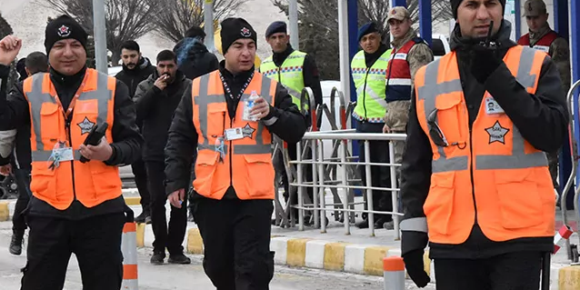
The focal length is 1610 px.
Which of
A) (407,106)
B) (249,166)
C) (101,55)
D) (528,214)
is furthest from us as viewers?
(101,55)

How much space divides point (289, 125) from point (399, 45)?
487cm

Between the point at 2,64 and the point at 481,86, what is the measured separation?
287 centimetres

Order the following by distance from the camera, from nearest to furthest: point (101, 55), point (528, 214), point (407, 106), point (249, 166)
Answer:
point (528, 214) < point (249, 166) < point (407, 106) < point (101, 55)

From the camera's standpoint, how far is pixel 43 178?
775 centimetres

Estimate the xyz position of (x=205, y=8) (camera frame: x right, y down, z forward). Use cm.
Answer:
(-158, -257, 3043)

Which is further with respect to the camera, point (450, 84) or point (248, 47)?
point (248, 47)

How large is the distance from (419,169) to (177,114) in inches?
152

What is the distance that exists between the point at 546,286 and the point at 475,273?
0.26 m

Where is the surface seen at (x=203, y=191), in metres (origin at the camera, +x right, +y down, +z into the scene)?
(-0.49, 0.26, 9.15)

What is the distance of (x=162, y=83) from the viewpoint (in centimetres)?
1391

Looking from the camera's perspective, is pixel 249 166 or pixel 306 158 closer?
pixel 249 166

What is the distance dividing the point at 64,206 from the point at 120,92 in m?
0.70

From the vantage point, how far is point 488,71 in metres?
5.56

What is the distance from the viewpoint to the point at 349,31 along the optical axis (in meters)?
20.7

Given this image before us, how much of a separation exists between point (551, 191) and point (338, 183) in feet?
31.1

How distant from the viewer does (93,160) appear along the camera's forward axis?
7747mm

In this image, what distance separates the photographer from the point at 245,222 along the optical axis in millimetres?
9065

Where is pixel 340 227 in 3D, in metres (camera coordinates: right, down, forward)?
(0.50, 0.81, 15.83)

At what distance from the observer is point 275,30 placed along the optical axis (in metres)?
15.3

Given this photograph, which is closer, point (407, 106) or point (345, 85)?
point (407, 106)

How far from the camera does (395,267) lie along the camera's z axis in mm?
5958

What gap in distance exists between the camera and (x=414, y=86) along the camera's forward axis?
5.95 metres
